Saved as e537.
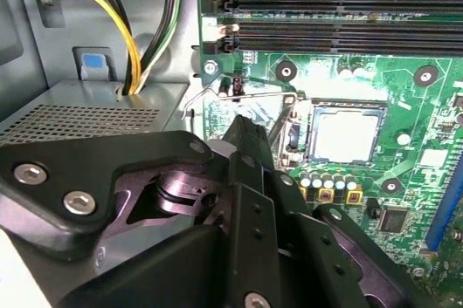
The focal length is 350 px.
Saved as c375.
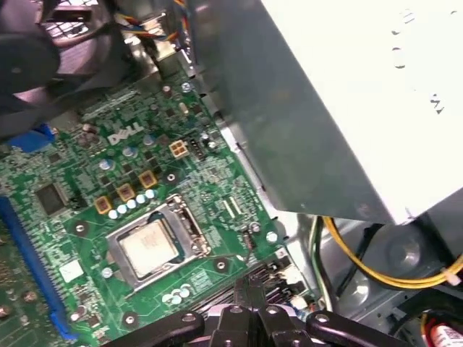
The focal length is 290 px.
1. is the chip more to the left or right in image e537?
Right
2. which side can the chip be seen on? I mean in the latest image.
Left
